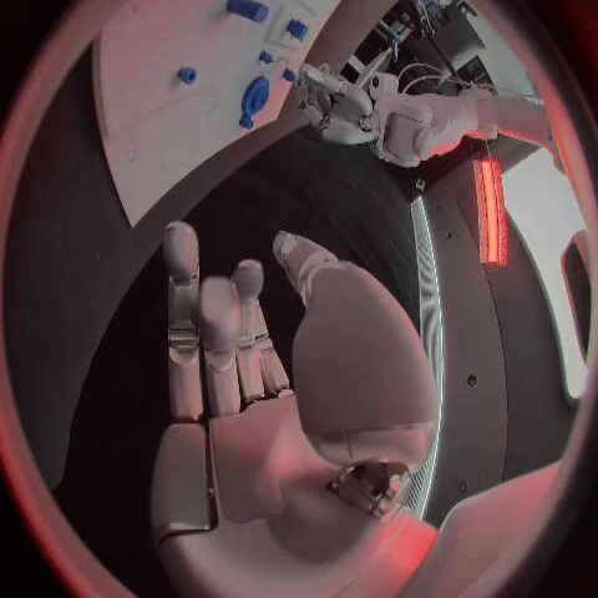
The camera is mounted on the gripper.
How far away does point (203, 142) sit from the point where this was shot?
19 centimeters
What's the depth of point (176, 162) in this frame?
16 centimeters
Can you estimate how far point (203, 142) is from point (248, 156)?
23 centimeters
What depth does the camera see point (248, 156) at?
38 centimeters
